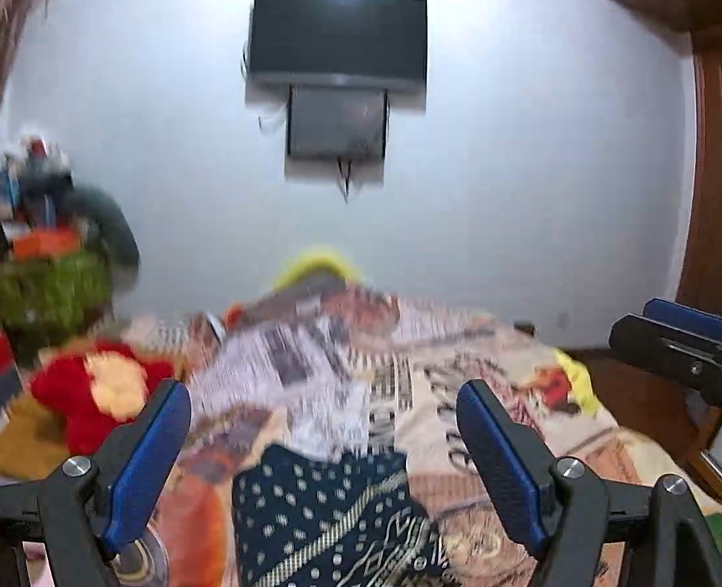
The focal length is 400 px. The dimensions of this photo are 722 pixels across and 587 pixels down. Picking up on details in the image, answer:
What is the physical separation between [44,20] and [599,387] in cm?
347.1

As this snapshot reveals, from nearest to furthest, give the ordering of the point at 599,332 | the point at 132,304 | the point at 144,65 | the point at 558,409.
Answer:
the point at 558,409, the point at 144,65, the point at 132,304, the point at 599,332

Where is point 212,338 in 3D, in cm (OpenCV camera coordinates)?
(-42.2, 13.2, 108.7)

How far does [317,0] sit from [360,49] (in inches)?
11.50

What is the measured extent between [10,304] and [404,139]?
6.056 feet

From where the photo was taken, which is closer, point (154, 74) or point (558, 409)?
point (558, 409)

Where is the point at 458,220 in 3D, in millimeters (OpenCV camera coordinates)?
(443, -328, 1764)

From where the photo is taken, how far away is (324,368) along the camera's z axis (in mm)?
809

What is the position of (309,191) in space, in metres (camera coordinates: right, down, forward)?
(-0.215, -0.436, 1.665)

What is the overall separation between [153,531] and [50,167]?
1.58 m

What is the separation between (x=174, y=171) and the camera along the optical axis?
5.144 ft

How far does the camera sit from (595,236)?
185.4 centimetres

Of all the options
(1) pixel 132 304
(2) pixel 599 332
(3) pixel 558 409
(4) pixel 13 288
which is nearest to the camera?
(3) pixel 558 409

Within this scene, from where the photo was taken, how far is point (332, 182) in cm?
166.1

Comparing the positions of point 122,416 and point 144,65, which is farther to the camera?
point 144,65

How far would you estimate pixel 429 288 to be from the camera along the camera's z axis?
1855mm

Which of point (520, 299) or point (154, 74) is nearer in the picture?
point (154, 74)

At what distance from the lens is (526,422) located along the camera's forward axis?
60.7 centimetres

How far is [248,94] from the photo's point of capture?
1.50 m

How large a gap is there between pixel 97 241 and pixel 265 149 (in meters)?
0.85

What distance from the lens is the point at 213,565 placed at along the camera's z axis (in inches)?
13.90

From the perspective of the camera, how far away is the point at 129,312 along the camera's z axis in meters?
1.74

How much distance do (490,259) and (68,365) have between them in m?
1.73
